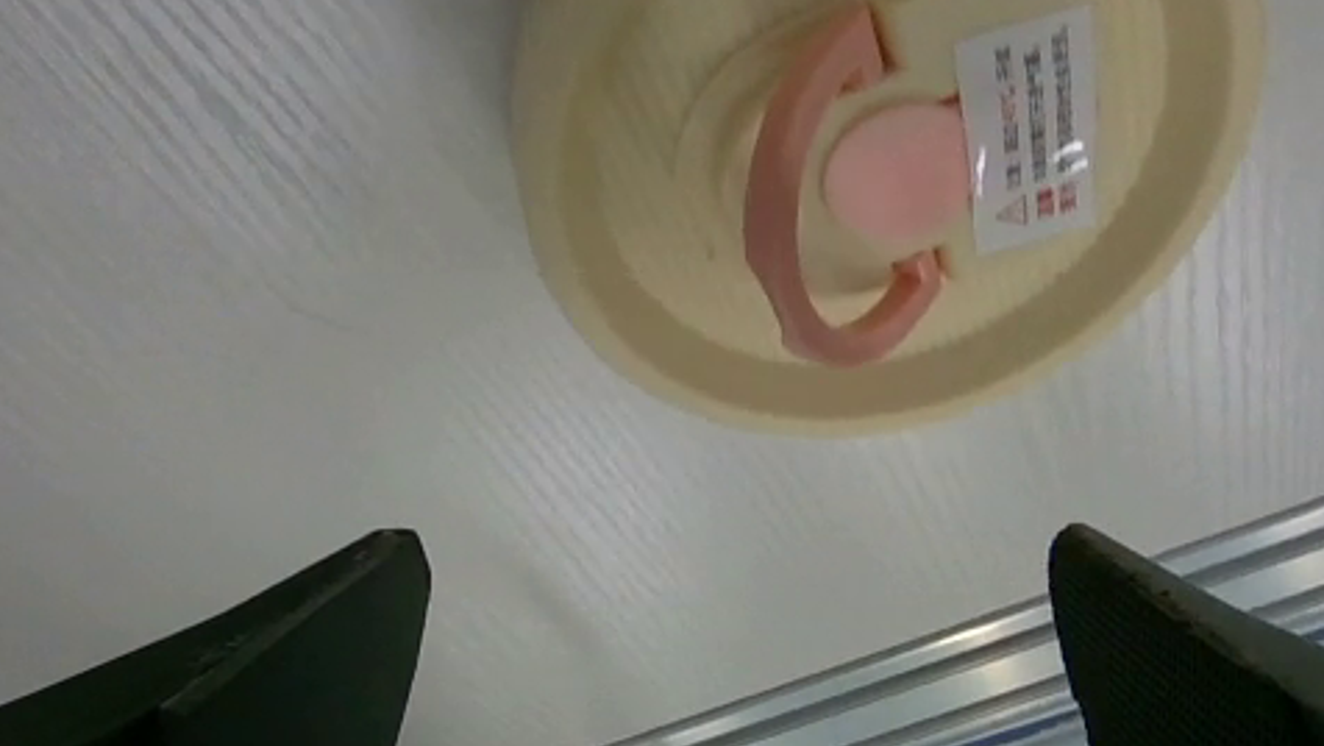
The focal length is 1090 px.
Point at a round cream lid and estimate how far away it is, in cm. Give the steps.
Location: (888, 73)
Edges: (515, 84), (1258, 84)
Apparent size = 1258 - 515 = 743 px
True size: about 11.3 cm
Depth = focal length * true size / apparent size = 1090 * 11.3 / 743 = 16.6 cm
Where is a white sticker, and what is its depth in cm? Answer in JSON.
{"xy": [1024, 73], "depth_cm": 15.7}
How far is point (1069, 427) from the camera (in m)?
0.243
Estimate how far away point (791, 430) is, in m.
0.205
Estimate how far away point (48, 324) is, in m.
0.185
